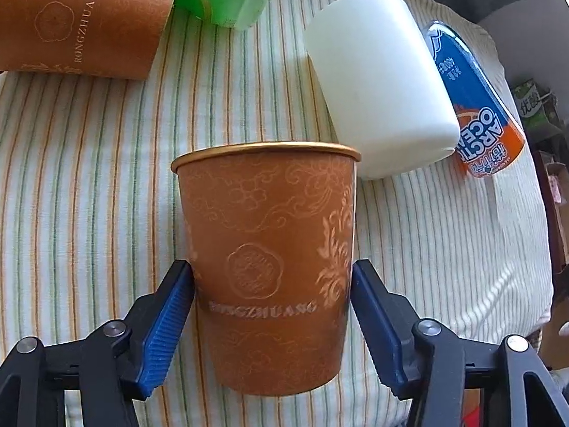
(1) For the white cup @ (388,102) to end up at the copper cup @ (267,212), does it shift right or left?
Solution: left
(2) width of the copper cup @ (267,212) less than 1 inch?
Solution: no
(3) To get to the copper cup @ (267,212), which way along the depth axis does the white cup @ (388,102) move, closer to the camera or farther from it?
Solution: closer
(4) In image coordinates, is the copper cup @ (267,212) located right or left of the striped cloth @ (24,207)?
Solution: right
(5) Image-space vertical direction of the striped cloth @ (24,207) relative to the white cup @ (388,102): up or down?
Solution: down
